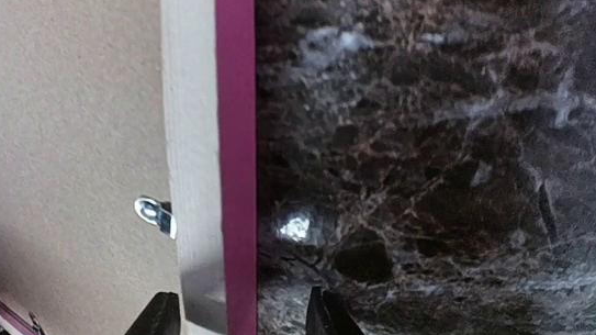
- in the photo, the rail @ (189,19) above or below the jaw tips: above
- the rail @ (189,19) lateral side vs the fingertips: left
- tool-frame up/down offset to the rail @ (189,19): 7.2 centimetres up
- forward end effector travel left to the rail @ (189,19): 2.1 centimetres
